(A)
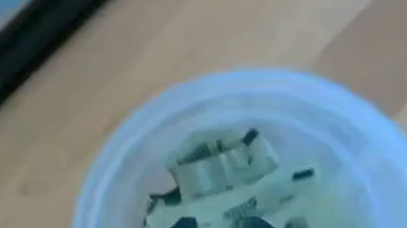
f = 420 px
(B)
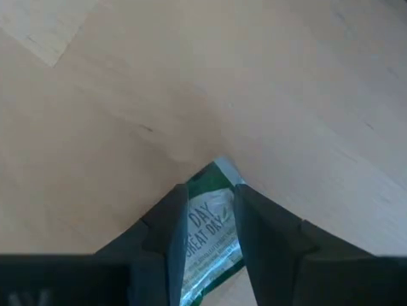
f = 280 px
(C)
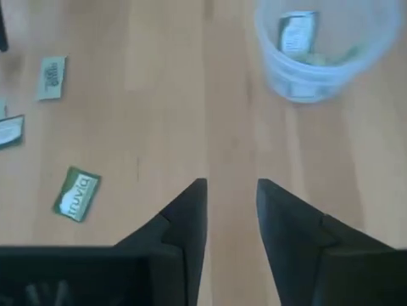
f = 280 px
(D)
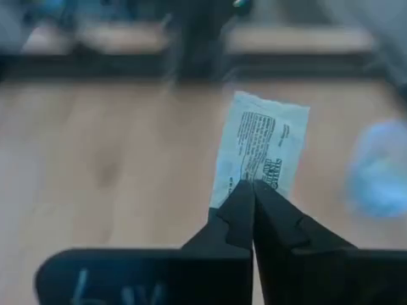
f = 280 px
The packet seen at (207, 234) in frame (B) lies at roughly 102 mm from the camera.
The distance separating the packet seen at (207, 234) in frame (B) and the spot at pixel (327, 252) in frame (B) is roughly 50 mm.
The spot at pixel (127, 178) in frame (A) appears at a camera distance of 130 mm.
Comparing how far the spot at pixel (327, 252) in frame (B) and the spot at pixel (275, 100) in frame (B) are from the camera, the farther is the spot at pixel (275, 100) in frame (B).
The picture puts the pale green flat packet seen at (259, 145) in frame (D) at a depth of 120 mm.
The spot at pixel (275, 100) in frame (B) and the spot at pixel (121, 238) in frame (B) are 74 mm apart.
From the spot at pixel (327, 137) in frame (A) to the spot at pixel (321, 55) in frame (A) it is 92 mm.
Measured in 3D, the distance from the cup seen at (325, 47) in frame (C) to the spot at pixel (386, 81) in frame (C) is 71 mm.
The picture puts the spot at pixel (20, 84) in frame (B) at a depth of 97 mm.
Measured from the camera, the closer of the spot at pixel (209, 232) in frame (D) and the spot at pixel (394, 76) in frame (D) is the spot at pixel (209, 232) in frame (D).
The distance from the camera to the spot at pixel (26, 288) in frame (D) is 285 mm.
